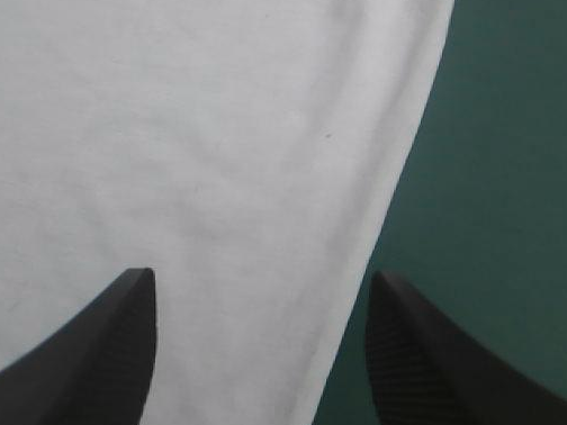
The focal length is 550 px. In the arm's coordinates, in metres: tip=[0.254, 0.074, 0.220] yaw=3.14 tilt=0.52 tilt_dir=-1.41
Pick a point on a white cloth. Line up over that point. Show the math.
White cloth: at (185, 99)
Going straight down, the gripper lands at: (283, 276)
Gap right in the image ≈ -0.050 m
Gap up in the image ≈ 0.087 m
Image right, in the arm's axes = (cos(yaw), sin(yaw)) = (cos(3.14), sin(3.14)) = (-1.000, 0.002)
Image up, in the arm's axes = (-sin(yaw), cos(yaw)) = (-0.002, -1.000)
Move = gap right × image right + gap up × image up = -0.050 × (-1.000, 0.002) + 0.087 × (-0.002, -1.000) = (0.050, -0.087) m
New position = tip + move = (0.254, 0.074) + (0.050, -0.087) = (0.304, -0.013) m
Length of the move = √(0.050² + (-0.087)²) = 0.100 m
Lined up before moving (within 0.02 m)? 0.100 ≥ 0.02, so no
